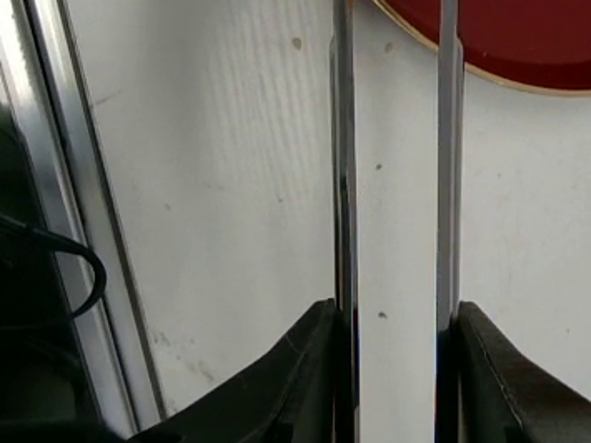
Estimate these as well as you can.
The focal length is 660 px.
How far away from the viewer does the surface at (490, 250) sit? 31.4 cm
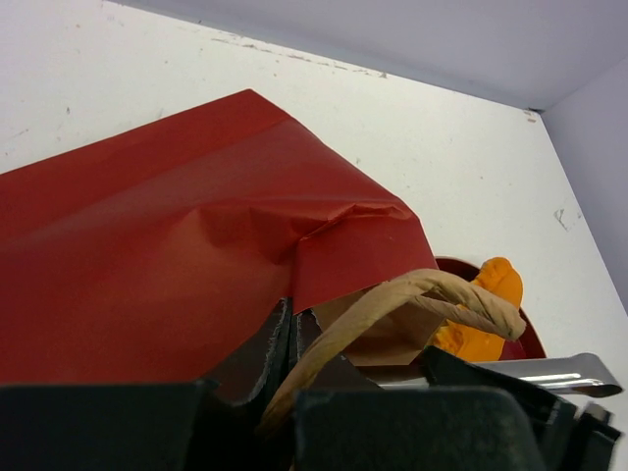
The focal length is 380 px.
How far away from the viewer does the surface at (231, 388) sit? 7.3 cm
